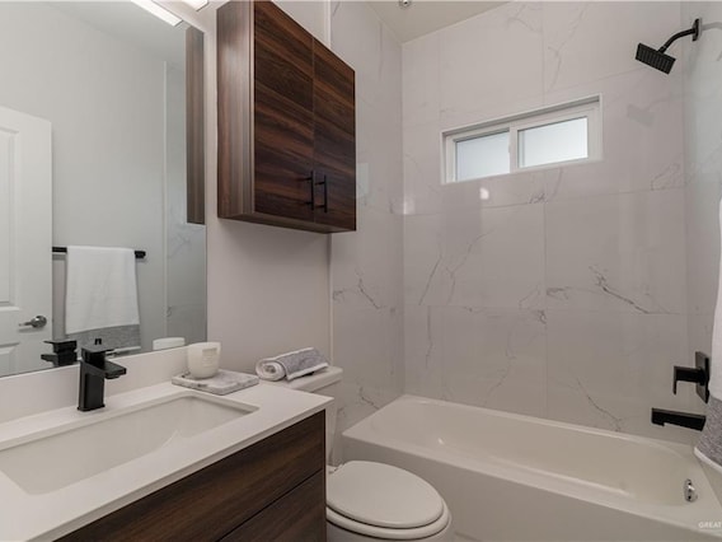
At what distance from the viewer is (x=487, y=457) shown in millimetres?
2131

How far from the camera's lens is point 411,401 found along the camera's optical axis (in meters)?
2.43

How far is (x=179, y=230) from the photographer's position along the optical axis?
127cm

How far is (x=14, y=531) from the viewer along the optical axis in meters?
0.48

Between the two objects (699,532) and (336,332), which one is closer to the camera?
(699,532)

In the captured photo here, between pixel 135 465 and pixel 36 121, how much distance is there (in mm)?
891

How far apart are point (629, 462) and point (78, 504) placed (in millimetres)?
2243

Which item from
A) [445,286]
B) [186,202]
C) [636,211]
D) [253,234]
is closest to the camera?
[186,202]

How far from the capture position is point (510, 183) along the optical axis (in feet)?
7.16

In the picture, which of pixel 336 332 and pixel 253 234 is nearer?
pixel 253 234

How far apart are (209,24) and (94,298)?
1.04m

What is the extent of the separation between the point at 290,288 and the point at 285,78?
0.88m

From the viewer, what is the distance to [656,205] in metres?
1.82

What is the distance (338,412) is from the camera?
76.4 inches

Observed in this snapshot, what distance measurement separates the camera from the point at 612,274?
1.92 metres

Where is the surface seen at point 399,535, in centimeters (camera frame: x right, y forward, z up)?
(12, 113, -82)

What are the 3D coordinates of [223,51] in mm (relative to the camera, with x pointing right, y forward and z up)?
(-507, 1345, 807)

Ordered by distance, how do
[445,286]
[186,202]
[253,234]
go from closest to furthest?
1. [186,202]
2. [253,234]
3. [445,286]

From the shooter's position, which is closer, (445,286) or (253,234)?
(253,234)

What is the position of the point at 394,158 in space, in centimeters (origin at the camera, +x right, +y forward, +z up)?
(23, 249, 77)

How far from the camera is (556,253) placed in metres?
2.06

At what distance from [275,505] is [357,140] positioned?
1.83m

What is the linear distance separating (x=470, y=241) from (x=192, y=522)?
203 cm
